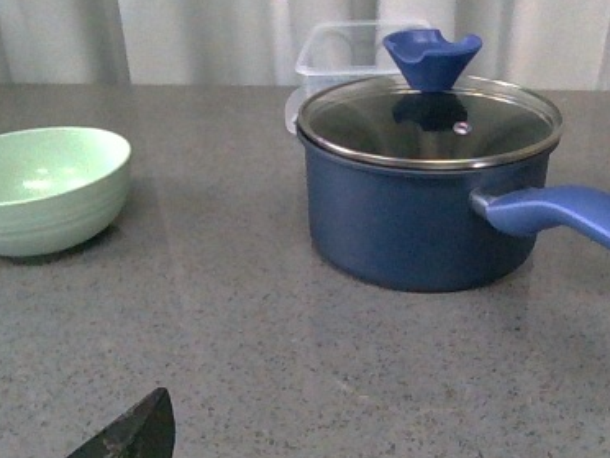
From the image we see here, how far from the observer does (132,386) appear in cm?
33.7

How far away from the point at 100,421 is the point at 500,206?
0.224 m

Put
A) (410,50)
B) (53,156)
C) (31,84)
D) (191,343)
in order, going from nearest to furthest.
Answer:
1. (191,343)
2. (410,50)
3. (53,156)
4. (31,84)

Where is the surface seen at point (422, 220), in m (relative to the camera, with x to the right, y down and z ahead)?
(0.066, -0.005, 0.365)

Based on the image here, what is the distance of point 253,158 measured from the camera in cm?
60.5

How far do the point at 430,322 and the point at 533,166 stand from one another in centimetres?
10.7

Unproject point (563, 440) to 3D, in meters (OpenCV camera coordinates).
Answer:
(0.118, 0.097, 0.283)

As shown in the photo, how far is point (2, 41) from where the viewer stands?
0.839 meters

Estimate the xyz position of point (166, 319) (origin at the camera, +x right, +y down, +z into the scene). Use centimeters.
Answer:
(-8.0, 5.3, 38.8)

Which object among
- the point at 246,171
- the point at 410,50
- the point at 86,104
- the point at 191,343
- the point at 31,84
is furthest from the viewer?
the point at 31,84

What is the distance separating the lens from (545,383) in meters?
0.318

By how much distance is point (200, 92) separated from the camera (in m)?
0.786

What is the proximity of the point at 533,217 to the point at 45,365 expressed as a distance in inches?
10.42

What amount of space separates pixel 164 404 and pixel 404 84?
383 mm

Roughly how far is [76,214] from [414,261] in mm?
219

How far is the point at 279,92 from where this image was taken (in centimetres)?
77.6

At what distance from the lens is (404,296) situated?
1.294 feet

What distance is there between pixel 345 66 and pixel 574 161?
322mm

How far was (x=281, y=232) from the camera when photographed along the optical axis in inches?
18.75

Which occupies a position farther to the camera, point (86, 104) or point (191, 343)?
point (86, 104)

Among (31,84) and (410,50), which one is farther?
(31,84)

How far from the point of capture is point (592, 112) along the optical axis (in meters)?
0.683

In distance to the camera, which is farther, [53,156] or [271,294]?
[53,156]
